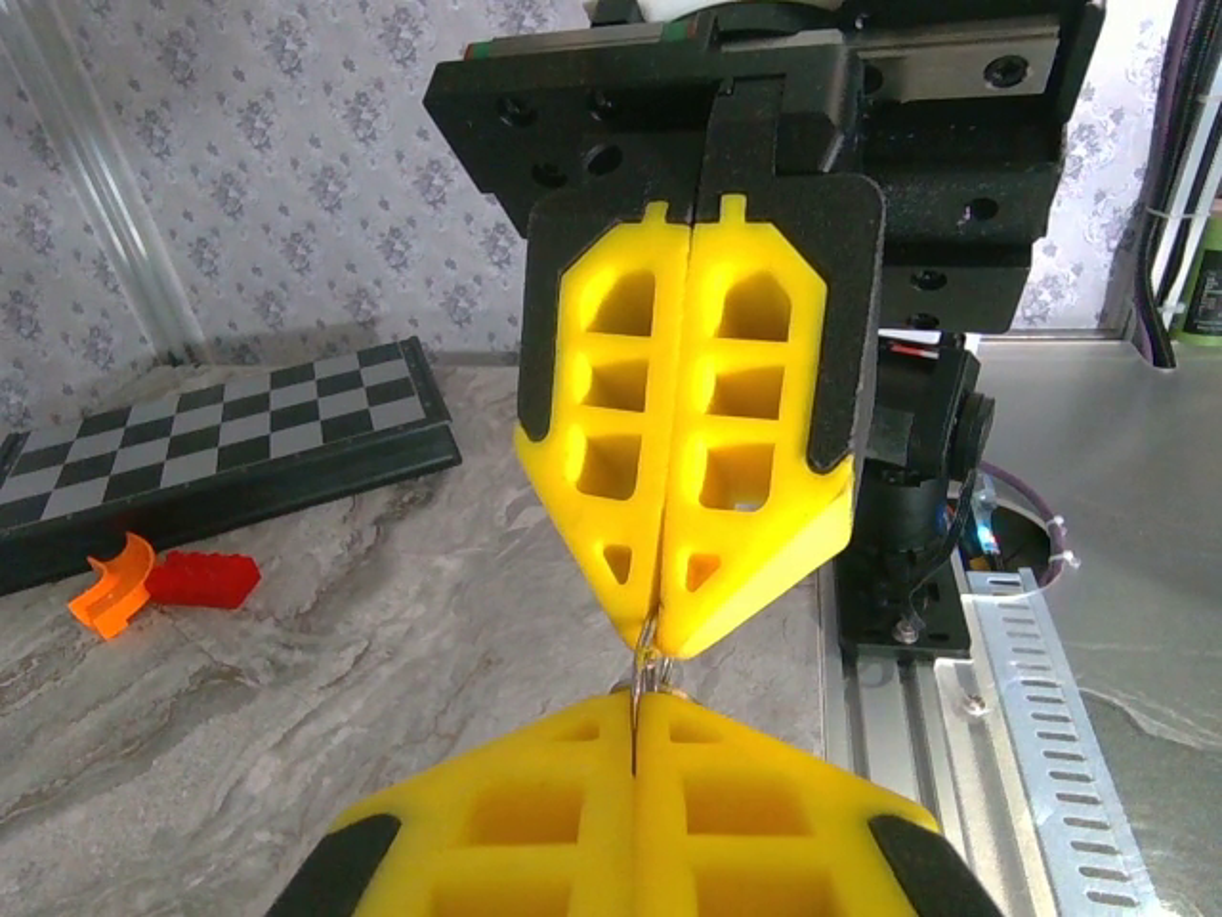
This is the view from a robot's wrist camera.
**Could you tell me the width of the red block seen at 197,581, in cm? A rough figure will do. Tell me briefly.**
4 centimeters, roughly.

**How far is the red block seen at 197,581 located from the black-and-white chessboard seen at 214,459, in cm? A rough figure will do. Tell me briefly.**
Just about 12 centimeters.

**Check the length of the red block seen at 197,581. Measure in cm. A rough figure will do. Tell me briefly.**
About 7 centimeters, I think.

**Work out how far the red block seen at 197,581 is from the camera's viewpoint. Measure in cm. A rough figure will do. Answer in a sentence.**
The camera is 50 centimeters from the red block seen at 197,581.

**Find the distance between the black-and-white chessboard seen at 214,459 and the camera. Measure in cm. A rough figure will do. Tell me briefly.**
57 centimeters.

